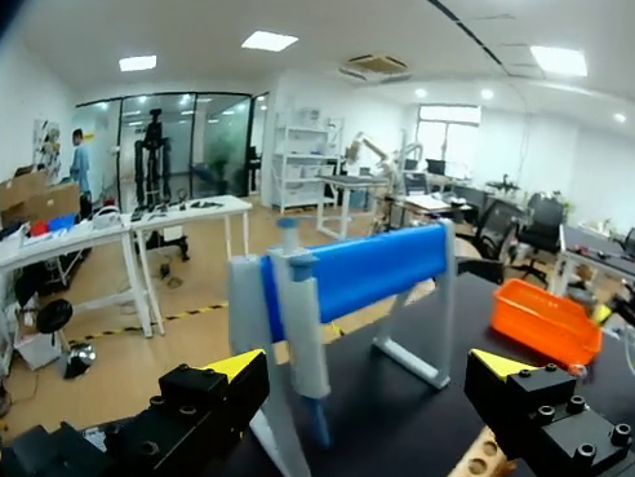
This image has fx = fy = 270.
In this image, the depth of the surface at (327, 217) is roughly 4.34 m.
The pipette at (307, 332) sits 0.19 m from the camera.
The distance from the pipette at (307, 332) to the surface at (251, 53) is 4.47 m.
